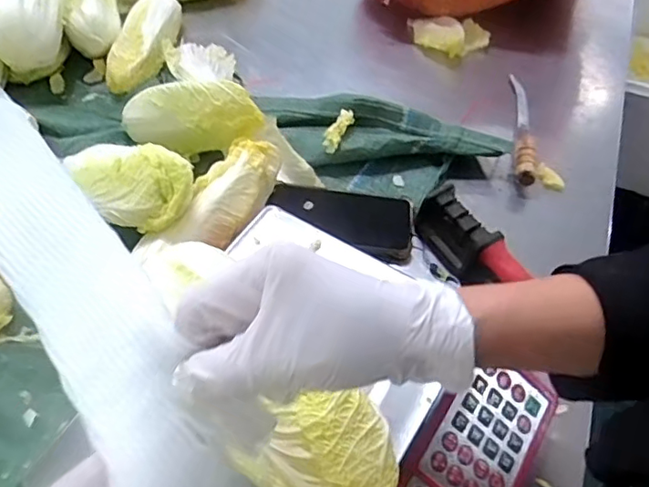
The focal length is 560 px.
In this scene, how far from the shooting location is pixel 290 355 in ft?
0.72

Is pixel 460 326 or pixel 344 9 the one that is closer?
pixel 460 326

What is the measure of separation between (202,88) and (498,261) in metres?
0.36

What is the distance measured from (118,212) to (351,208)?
9.74 inches

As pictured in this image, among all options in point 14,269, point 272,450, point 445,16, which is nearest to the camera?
point 14,269

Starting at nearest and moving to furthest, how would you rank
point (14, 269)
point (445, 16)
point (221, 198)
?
point (14, 269)
point (221, 198)
point (445, 16)

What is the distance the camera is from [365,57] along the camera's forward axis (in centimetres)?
84.6

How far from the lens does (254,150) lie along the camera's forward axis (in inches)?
23.75

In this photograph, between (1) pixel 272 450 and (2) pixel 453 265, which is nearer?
(1) pixel 272 450

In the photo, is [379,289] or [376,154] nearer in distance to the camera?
[379,289]

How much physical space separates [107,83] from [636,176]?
1.02 m

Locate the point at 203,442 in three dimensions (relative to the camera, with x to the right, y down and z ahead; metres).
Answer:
(-0.050, 0.082, 0.231)

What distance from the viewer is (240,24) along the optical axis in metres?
0.87

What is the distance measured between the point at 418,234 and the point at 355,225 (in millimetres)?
72

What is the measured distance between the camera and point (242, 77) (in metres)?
0.80

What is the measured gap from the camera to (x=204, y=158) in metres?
0.69

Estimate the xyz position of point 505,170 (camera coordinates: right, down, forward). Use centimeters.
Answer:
(21.9, -8.8, 67.9)

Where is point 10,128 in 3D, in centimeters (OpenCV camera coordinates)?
(-15.6, -5.7, 27.8)

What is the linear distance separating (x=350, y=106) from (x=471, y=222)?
22.5 centimetres

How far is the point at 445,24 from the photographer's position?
811 mm

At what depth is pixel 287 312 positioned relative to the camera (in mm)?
224

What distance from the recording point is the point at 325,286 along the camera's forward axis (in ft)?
0.76

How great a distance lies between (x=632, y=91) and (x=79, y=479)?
1.09 metres
